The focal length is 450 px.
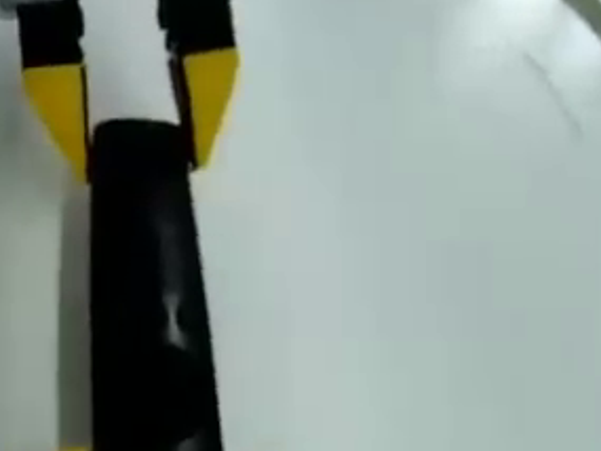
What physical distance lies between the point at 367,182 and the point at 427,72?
0.501 ft

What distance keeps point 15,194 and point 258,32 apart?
0.193m

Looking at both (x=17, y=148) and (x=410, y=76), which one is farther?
(x=410, y=76)

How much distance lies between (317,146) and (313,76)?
61 millimetres

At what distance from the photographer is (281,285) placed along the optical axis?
0.601ft

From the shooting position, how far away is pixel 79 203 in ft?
0.551

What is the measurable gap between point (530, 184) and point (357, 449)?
24.0cm

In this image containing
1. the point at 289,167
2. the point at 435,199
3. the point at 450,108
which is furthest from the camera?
the point at 450,108

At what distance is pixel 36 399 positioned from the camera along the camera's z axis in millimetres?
123

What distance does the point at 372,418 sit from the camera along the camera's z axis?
167mm

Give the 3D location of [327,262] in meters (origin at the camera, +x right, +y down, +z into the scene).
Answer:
(0.012, 0.016, 0.198)

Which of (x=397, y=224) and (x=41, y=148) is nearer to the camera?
(x=41, y=148)

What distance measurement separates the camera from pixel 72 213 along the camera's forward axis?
0.539 feet

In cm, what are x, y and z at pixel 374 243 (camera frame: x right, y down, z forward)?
(3.6, 0.8, 21.4)

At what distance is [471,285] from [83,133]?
19.8cm

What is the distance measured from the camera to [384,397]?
6.85 inches

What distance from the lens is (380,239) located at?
0.217 m

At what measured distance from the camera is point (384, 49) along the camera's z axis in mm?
328

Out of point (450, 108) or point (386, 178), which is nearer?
point (386, 178)

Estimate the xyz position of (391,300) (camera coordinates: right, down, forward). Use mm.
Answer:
(43, 33, 200)

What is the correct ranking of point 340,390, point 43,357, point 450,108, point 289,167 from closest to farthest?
point 43,357 < point 340,390 < point 289,167 < point 450,108

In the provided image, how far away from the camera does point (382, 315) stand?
0.194 meters

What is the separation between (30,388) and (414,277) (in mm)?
173
